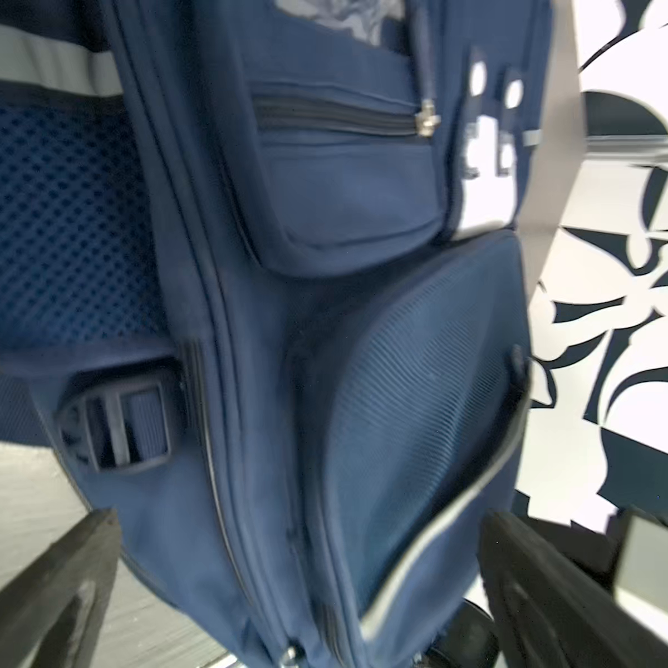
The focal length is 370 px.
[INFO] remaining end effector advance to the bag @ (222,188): 4.1 cm.
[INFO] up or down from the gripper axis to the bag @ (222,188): Up.
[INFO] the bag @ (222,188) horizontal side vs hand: Left.
